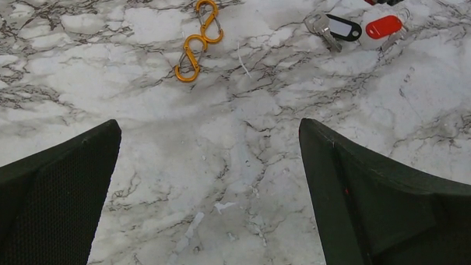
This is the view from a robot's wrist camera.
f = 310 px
Trimming one side off the image so that the black-headed key at (337,26) is cut out, which side goes, the right or left? Format: JSON -> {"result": "right"}
Turned upside down by a half turn, would the image show the black-headed key at (337,26) in its left half? Format: JSON -> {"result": "yes"}
